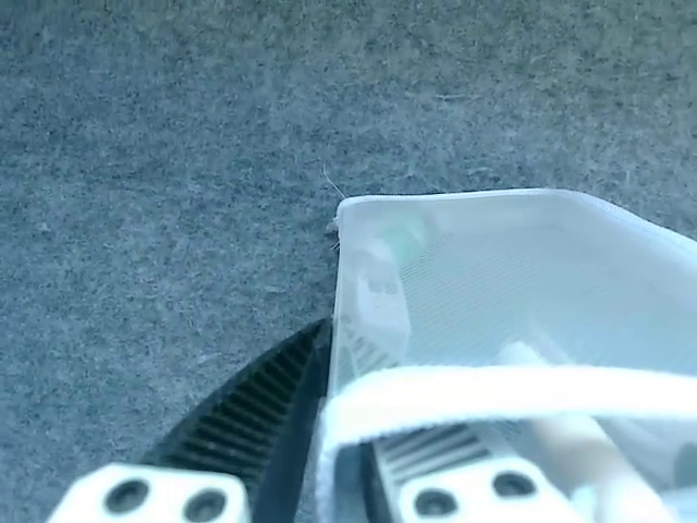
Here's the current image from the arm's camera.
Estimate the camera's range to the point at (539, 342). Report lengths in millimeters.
Looking through the camera, the point at (539, 342) is about 231 millimeters away.
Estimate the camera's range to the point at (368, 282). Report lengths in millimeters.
Looking through the camera, the point at (368, 282) is about 240 millimeters away.
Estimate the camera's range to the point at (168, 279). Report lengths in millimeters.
Looking through the camera, the point at (168, 279) is about 275 millimeters away.
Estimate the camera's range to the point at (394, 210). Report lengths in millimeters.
Looking through the camera, the point at (394, 210) is about 264 millimeters away.
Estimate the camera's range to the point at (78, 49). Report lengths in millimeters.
Looking through the camera, the point at (78, 49) is about 272 millimeters away.
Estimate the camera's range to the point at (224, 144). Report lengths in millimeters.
Looking through the camera, the point at (224, 144) is about 274 millimeters away.
